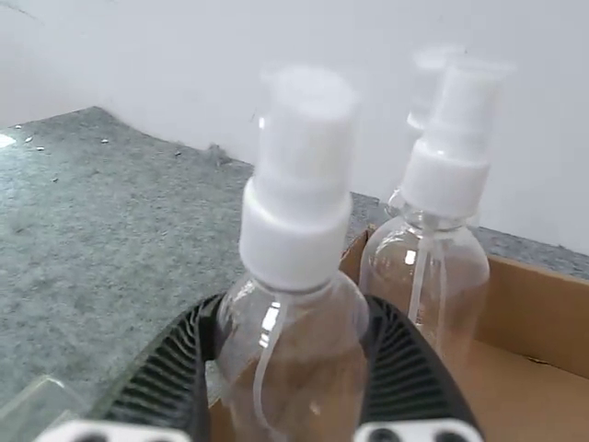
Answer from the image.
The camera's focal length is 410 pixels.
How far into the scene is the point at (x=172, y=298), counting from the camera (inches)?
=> 10.1
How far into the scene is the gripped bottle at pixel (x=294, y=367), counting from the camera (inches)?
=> 4.1
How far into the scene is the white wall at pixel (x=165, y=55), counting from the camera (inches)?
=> 17.8
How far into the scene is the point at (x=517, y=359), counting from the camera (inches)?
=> 8.9
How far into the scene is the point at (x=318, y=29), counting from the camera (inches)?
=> 14.0
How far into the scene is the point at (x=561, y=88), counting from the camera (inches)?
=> 11.2
